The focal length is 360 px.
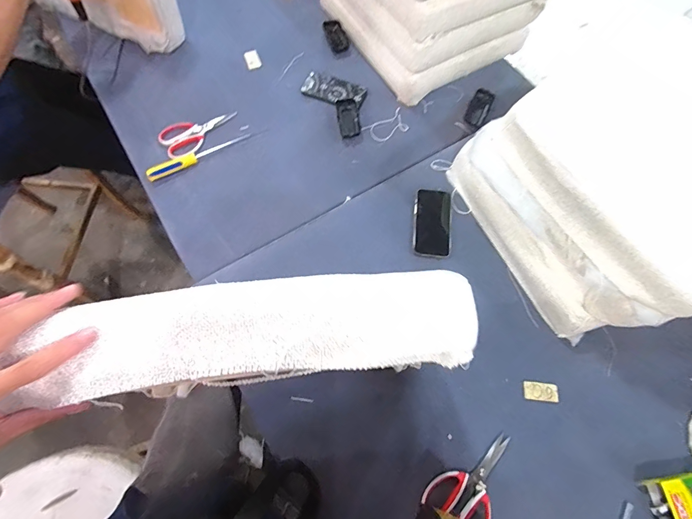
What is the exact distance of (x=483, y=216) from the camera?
77.7 centimetres

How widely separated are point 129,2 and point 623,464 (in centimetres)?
152.6

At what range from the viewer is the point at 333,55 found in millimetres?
1005

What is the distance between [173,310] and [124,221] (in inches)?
66.86

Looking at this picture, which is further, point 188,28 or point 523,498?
point 188,28

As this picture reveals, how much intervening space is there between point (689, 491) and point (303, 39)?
51.21 inches

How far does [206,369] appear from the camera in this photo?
287 mm

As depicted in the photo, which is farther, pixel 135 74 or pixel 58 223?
pixel 58 223

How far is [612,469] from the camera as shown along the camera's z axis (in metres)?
0.638

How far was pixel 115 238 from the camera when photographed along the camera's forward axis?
158.1 centimetres

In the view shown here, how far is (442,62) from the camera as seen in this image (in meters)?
0.891

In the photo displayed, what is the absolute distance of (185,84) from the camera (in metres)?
0.964

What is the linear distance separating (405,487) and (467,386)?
20.8 centimetres

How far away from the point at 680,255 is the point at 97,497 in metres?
1.057

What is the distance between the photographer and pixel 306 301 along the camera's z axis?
0.997ft

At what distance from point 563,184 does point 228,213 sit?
65.9 centimetres

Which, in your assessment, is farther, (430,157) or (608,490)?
(430,157)

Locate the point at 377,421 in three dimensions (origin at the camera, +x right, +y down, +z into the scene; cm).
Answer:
(5.7, 29.9, 66.4)

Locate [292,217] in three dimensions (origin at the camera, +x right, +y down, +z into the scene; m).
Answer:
(-0.120, -0.095, 0.816)

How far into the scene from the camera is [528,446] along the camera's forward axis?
651 millimetres

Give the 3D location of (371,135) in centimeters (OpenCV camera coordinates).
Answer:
(6.4, -30.7, 89.7)

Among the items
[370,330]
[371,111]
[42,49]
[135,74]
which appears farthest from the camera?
[42,49]

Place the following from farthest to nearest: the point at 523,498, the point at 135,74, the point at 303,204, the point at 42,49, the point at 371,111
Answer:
the point at 42,49 > the point at 135,74 > the point at 371,111 > the point at 303,204 > the point at 523,498
